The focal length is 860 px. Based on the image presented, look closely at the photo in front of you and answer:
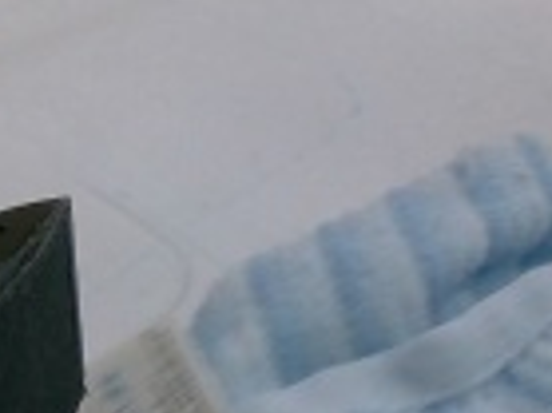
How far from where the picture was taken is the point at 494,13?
0.47 metres

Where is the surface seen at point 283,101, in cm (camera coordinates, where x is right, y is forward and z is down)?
(0.4, 37.8, -4.6)

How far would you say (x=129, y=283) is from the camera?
28.0cm

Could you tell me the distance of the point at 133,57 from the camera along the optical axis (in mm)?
395

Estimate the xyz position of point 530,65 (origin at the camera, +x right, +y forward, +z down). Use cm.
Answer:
(12.5, 42.1, -6.9)

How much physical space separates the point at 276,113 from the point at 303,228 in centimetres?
7.7

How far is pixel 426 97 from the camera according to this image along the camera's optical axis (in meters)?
0.39

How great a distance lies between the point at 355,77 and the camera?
0.40 meters

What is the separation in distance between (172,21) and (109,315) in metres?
0.20

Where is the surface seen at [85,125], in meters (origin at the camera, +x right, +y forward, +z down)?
(-0.077, 0.349, -0.033)

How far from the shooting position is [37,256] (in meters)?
0.09

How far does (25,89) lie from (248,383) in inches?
7.52

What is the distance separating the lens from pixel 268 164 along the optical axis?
1.113 feet

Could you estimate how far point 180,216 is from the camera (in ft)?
1.01

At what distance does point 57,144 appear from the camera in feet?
1.10
